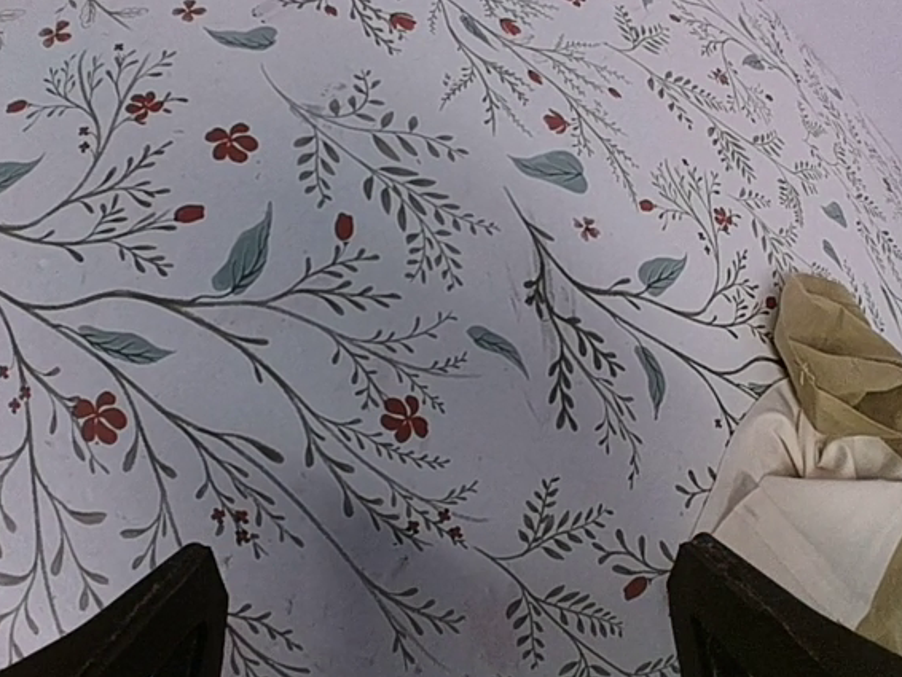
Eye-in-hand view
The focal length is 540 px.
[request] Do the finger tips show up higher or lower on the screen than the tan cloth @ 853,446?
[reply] lower
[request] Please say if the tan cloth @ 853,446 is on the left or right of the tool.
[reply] right
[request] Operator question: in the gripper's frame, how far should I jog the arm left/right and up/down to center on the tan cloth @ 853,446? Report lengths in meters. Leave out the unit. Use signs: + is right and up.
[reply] (0.184, -0.054)
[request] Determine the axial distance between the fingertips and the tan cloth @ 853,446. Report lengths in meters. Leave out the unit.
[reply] 0.080
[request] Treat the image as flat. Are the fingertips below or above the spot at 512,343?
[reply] below
